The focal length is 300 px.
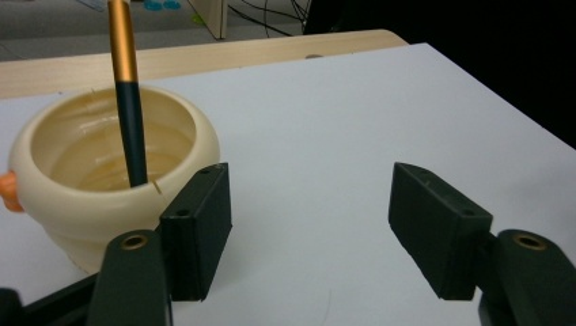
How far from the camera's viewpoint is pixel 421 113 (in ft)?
1.385

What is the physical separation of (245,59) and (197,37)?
1.428 m

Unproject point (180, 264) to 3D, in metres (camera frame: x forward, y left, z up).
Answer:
(0.072, 0.026, -0.025)

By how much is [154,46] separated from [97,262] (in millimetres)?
1635

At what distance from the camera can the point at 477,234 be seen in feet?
0.227

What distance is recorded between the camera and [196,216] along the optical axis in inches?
2.78

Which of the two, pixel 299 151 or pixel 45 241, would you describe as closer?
pixel 45 241

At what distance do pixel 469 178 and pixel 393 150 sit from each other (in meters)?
0.098

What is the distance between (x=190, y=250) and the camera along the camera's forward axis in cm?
7.1

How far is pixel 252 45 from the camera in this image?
481 mm

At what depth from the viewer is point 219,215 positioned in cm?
8.9

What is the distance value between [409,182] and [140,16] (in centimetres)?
201.5

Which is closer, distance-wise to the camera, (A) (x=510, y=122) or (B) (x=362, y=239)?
(B) (x=362, y=239)

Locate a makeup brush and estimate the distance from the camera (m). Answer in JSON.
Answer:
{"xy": [128, 95], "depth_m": 0.167}

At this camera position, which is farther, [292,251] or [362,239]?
[362,239]

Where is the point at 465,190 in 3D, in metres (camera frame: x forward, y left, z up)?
(0.339, -0.204, -0.032)

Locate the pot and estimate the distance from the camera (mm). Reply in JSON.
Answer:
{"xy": [109, 178], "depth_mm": 208}

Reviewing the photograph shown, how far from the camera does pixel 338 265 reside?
0.802ft

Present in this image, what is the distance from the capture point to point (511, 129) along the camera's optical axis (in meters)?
0.449
